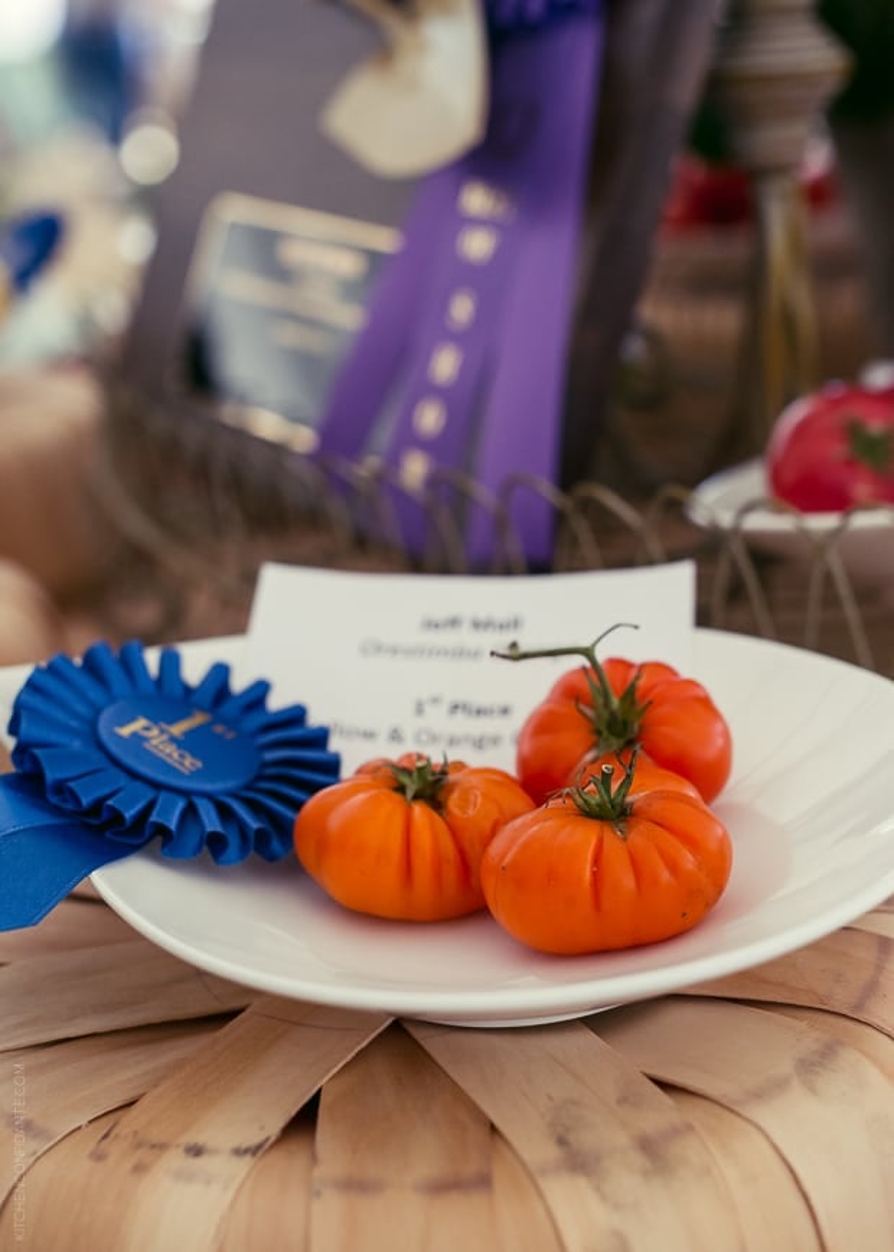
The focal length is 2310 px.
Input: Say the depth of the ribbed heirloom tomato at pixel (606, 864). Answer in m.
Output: 0.554 m
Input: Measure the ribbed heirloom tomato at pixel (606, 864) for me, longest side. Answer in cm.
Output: 6.0 cm
